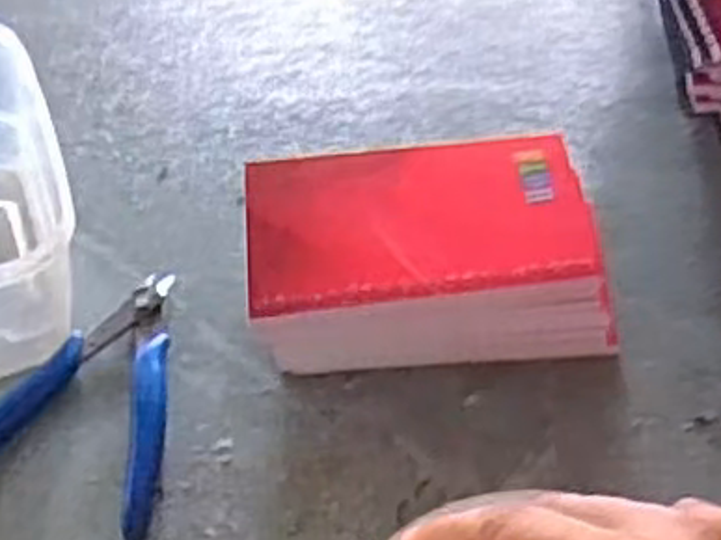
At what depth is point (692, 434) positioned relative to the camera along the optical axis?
46.8 centimetres

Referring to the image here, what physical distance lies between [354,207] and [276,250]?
0.124 ft

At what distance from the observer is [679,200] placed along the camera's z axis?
0.552 meters

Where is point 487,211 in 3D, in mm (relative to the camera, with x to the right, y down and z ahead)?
(50, -23, 486)

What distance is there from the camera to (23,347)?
503mm

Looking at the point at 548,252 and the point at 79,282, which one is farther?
the point at 79,282

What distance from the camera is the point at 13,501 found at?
18.49 inches

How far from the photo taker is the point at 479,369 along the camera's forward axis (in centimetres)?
49.8

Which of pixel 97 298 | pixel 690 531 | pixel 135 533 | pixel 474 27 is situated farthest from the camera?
pixel 474 27

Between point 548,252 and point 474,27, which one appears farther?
point 474,27

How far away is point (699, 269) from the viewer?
52.3 centimetres

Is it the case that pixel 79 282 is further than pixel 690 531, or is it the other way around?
pixel 79 282

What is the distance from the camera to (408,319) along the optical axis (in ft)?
1.625

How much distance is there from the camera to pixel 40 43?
0.660 m

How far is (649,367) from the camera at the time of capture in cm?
48.9

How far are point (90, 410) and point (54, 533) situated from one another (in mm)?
54

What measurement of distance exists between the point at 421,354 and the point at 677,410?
0.334ft

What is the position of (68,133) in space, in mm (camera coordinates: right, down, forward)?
(-142, -67, 609)

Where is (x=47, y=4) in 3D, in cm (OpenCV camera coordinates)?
(-17.1, -14.5, 68.5)

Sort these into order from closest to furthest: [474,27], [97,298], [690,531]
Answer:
[690,531]
[97,298]
[474,27]

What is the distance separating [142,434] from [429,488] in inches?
4.43

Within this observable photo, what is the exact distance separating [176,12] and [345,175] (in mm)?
220

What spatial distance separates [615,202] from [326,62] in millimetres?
175
